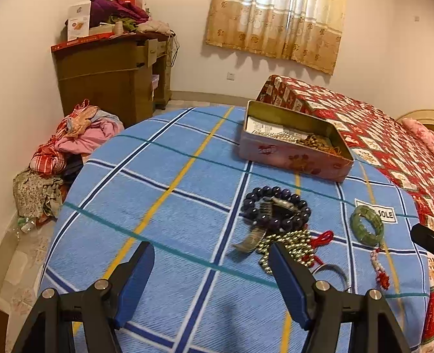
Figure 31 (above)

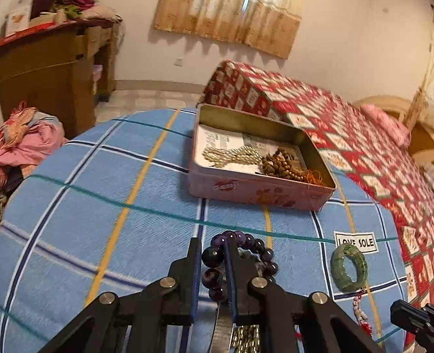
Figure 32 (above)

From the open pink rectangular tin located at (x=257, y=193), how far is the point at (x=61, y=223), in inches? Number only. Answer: 9
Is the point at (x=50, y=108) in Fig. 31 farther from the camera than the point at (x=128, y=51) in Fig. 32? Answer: no
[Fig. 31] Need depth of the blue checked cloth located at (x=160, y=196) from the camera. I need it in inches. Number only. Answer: 9
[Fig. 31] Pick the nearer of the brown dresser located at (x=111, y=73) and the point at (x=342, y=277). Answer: point at (x=342, y=277)
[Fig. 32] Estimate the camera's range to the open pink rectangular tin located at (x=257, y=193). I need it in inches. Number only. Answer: 9
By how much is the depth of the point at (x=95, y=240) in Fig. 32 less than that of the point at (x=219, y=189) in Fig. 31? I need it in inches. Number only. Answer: 4
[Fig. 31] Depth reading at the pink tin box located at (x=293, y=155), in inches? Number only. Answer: 11
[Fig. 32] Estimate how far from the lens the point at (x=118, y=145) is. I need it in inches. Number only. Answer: 10
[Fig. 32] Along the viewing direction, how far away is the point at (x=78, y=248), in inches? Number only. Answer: 5
